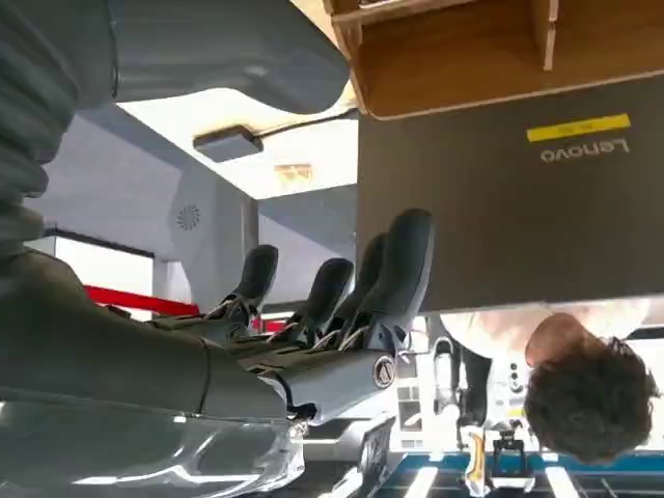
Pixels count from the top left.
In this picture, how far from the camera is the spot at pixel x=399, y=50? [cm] 26.1 cm
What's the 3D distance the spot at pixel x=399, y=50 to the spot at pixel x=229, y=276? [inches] 56.0 in
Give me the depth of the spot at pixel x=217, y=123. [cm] 52.9 cm
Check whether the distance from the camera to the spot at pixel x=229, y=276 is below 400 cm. yes
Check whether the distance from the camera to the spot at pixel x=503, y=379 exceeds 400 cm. no
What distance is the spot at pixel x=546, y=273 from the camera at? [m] 0.299 m
